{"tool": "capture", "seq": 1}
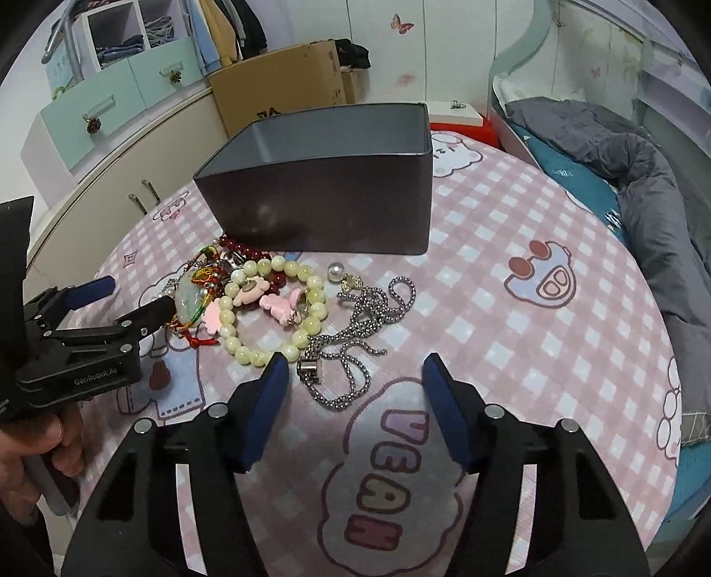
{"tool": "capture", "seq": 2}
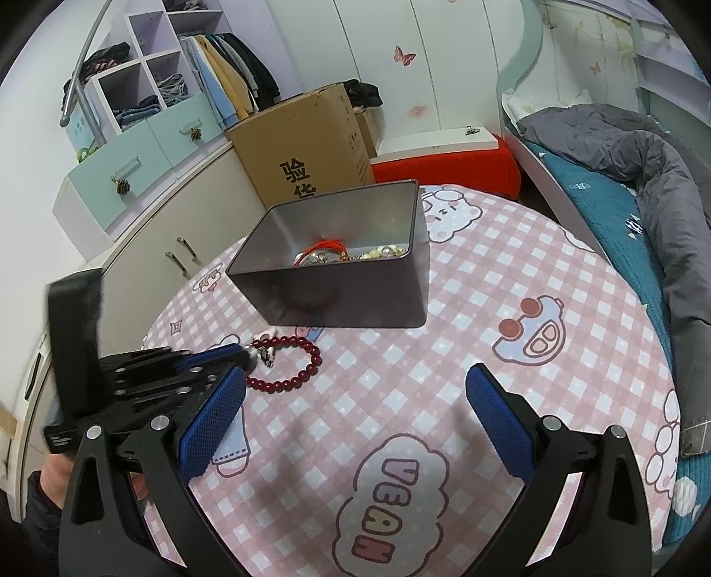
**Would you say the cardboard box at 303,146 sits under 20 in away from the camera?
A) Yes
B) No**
B

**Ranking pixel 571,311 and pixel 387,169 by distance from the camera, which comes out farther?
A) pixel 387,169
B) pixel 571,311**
A

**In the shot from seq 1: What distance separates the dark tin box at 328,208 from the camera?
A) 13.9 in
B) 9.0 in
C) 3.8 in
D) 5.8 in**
D

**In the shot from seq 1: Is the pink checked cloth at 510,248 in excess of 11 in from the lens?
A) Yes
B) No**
B

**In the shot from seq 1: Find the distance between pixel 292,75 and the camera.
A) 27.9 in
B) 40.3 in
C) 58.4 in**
A

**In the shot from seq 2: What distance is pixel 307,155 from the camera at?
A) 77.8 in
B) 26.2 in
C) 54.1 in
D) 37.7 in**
D

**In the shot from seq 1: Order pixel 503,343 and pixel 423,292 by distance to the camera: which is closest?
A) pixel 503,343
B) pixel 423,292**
A

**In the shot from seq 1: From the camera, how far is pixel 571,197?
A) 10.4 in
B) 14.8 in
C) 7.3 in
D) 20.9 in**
C

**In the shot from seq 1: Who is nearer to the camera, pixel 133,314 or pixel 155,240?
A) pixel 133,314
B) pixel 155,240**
A

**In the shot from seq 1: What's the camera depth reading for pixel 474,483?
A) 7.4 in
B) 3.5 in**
B

